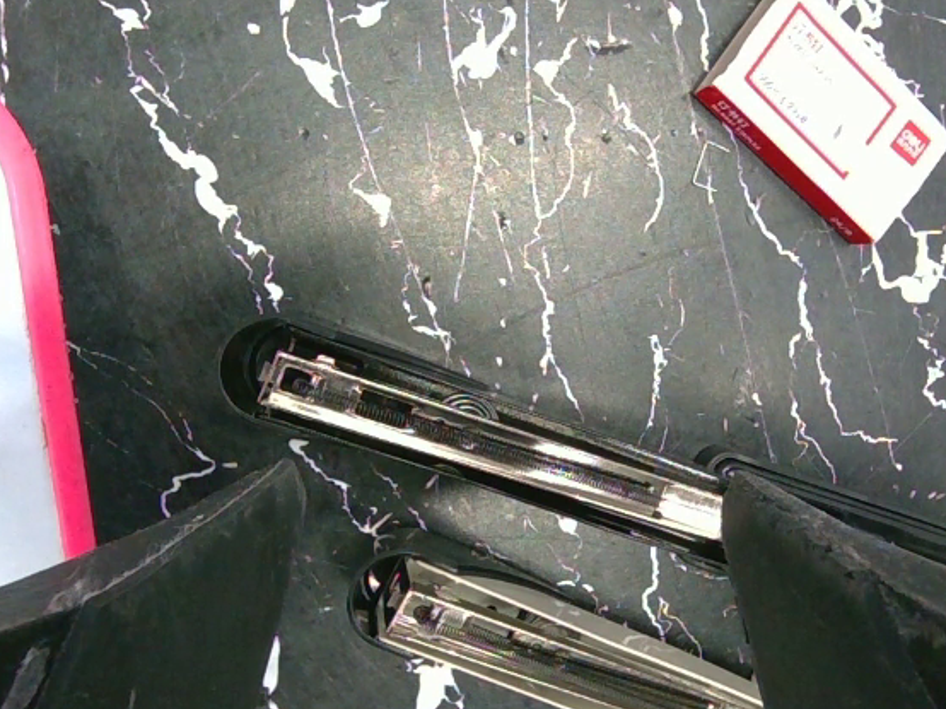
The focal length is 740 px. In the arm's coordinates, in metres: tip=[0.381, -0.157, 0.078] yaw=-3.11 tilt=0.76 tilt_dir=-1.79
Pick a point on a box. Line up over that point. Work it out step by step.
Box: pixel (800, 87)
Spot straight below the gripper: (475, 445)
Gap right in the image ≈ 0.093 m
Gap up in the image ≈ 0.093 m
Image right, in the arm's axes = (cos(yaw), sin(yaw)) = (cos(-3.11), sin(-3.11)) = (-1.000, -0.032)
Image up, in the arm's axes = (-sin(yaw), cos(yaw)) = (0.032, -1.000)
Move = gap right × image right + gap up × image up = 0.093 × (-1.000, -0.032) + 0.093 × (0.032, -1.000) = (-0.090, -0.096) m
Target = tip + move = (0.381, -0.157) + (-0.090, -0.096) = (0.291, -0.253) m
Length of the move = √((-0.090)² + (-0.096)²) = 0.132 m
Lined up before moving (within 0.02 m)? 0.132 ≥ 0.02, so no
